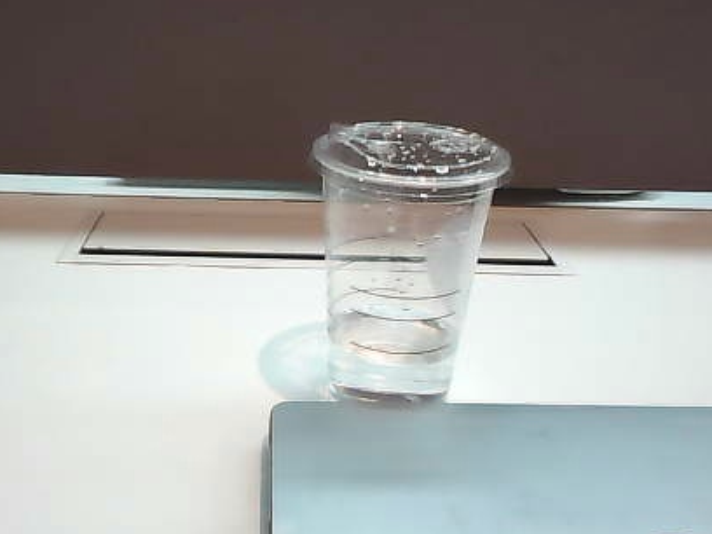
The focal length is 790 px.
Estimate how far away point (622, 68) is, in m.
0.68
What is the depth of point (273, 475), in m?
0.35
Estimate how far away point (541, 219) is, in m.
0.72
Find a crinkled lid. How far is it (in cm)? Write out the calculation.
Pixel: (416, 156)
Opposite edges: (313, 156), (508, 156)
Size in pixels = 508 - 313 = 195 px
True size: about 9.2 cm
Distance = focal length * true size / size in pixels = 790 * 9.2 / 195 = 37.3 cm
